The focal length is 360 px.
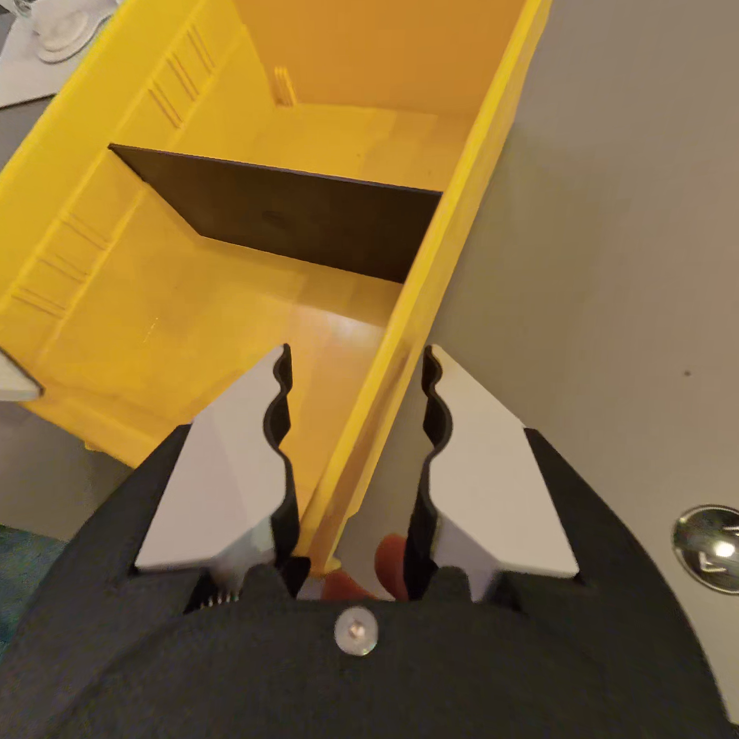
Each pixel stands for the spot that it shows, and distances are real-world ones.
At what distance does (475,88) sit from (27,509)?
0.40 m

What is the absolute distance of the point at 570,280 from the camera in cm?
20.5

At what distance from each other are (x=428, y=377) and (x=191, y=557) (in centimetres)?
9.1

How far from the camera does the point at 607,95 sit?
0.767 feet

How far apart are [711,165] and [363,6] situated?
21.1cm

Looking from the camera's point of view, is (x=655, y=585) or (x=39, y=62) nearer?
(x=655, y=585)

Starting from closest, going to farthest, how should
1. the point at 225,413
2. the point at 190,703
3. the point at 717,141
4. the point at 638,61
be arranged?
the point at 190,703 → the point at 225,413 → the point at 717,141 → the point at 638,61

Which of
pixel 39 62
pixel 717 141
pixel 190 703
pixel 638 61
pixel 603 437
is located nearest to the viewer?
pixel 190 703

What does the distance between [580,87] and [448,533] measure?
294mm

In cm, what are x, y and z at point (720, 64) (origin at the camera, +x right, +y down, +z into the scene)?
(20.1, -17.4, 22.3)

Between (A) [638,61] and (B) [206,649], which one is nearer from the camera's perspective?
(B) [206,649]

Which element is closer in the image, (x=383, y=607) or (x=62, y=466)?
(x=383, y=607)

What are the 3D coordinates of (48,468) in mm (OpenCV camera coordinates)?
(-228, 71, 243)

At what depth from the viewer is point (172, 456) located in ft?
0.26

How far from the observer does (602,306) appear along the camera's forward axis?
0.646 feet

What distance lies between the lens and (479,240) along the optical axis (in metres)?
0.22

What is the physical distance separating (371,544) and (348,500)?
0.07m

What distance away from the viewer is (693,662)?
50 millimetres

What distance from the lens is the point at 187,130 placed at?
0.774 feet

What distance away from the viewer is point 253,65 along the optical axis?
0.26 metres

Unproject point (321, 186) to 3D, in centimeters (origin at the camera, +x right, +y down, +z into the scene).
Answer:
(-2.2, -8.2, 16.4)

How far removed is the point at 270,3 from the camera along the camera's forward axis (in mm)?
230

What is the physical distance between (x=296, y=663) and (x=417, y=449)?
0.508 ft
